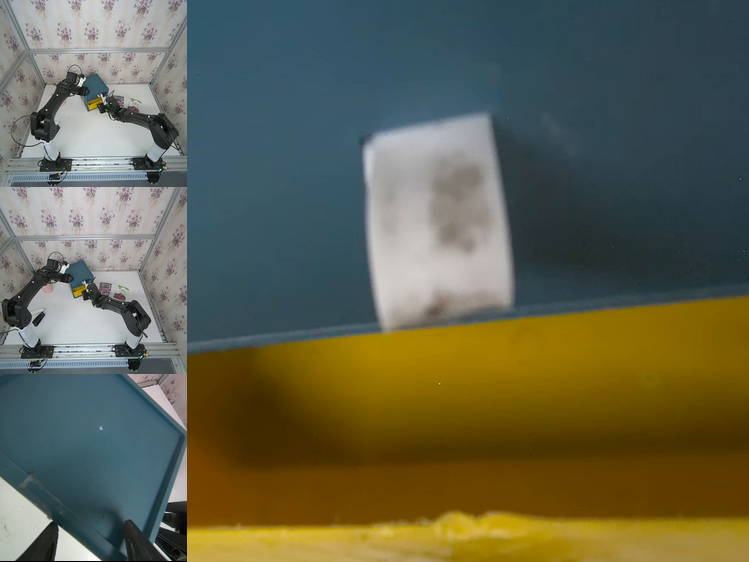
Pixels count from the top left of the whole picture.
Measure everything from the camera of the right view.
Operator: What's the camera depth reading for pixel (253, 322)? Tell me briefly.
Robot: The depth is 3.5 inches.
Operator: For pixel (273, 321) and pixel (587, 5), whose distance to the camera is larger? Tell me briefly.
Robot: Pixel (273, 321), it's more distant.
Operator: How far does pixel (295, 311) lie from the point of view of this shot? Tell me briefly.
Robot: Depth: 3.4 inches.
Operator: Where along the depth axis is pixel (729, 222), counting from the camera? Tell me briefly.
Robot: The camera is 2.8 inches from pixel (729, 222).
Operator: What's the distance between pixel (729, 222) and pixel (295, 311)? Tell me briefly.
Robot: Just about 2.4 inches.
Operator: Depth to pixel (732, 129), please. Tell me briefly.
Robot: Close to 2.5 inches.
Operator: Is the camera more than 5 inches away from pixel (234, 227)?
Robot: No.
